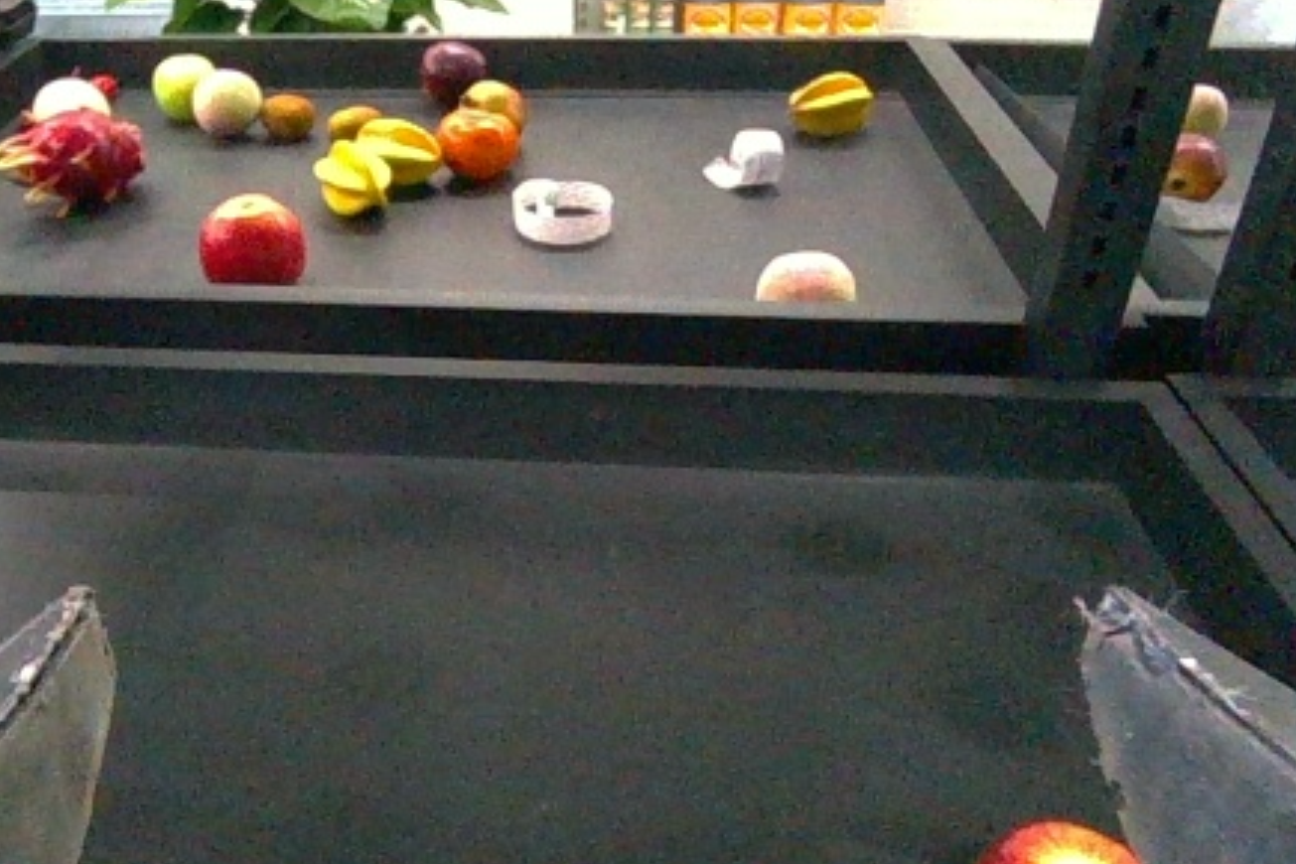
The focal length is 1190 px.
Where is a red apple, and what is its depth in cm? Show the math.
Location: (251, 239)
Edges: (201, 239), (305, 239)
Size in pixels = 305 − 201 = 104 px
True size ≈ 9.3 cm
Distance = focal length × true size / size in pixels = 1190 × 9.3 / 104 = 106.4 cm
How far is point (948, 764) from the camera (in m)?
0.606
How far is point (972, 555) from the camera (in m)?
0.736
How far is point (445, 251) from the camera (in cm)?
115.3
